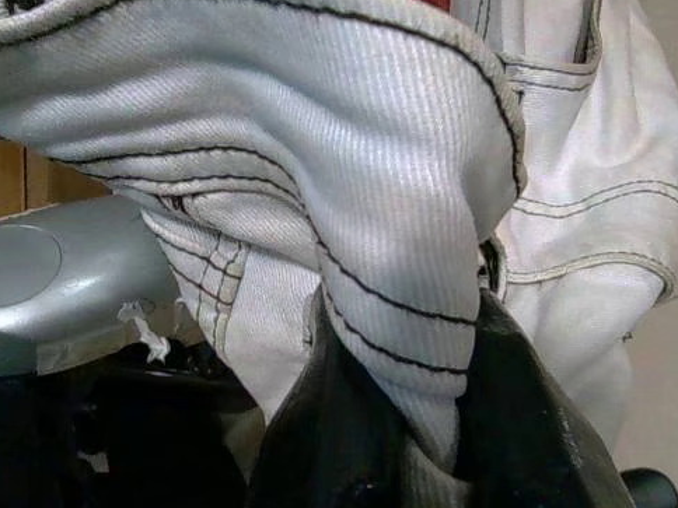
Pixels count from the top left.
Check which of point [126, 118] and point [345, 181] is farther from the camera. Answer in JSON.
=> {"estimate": "point [126, 118]"}
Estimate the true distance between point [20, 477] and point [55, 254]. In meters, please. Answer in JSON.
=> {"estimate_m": 0.113}
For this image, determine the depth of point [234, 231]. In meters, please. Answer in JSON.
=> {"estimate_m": 0.102}
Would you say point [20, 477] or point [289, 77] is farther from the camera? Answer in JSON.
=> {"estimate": "point [20, 477]"}
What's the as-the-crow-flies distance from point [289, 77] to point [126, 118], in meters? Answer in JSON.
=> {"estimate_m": 0.032}
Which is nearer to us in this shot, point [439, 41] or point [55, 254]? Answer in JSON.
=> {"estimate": "point [439, 41]"}
